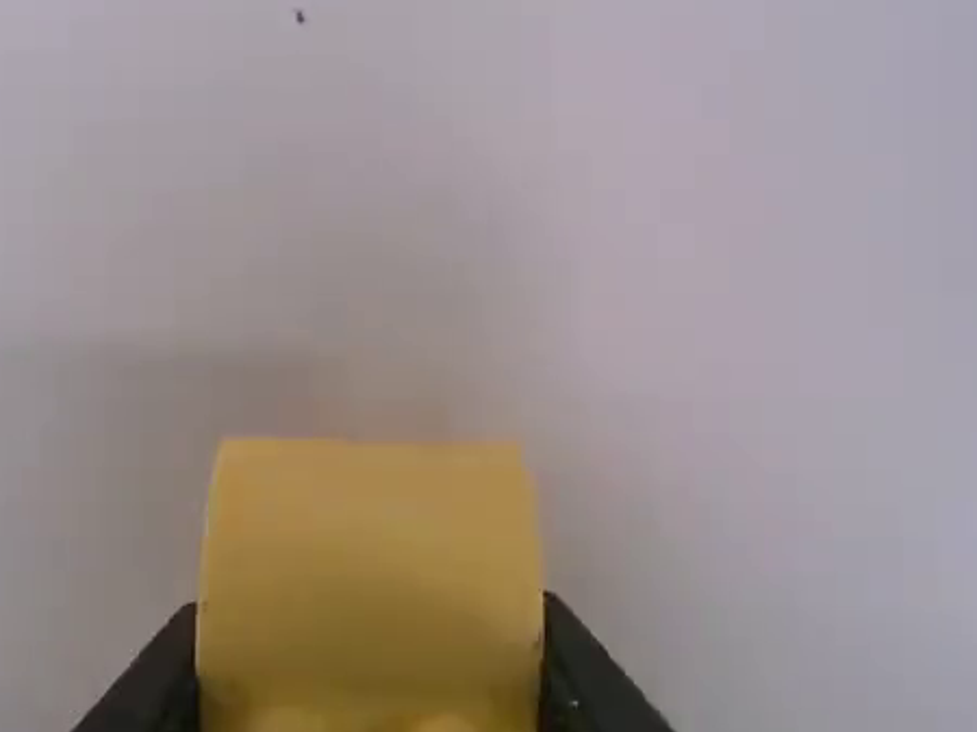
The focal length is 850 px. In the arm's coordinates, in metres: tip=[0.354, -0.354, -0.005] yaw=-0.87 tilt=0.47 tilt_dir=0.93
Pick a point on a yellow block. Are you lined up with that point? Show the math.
Yellow block: pixel (370, 557)
Where the gripper would land: (370, 644)
Gap right in the picture ≈ 0.002 m
Gap up in the picture ≈ 0.013 m
Picture right, in the arm's axes = (cos(yaw), sin(yaw)) = (cos(-0.87), sin(-0.87)) = (0.645, -0.764)
Picture up, in the arm's axes = (-sin(yaw), cos(yaw)) = (0.764, 0.645)
Move = gap right × picture right + gap up × picture up = 0.002 × (0.645, -0.764) + 0.013 × (0.764, 0.645) = (0.011, 0.007) m
New position = tip + move = (0.354, -0.354) + (0.011, 0.007) = (0.365, -0.347) m
Length of the move = √(0.011² + 0.007²) = 0.013 m
Lined up (within 0.02 m)? 0.013 < 0.02, so yes
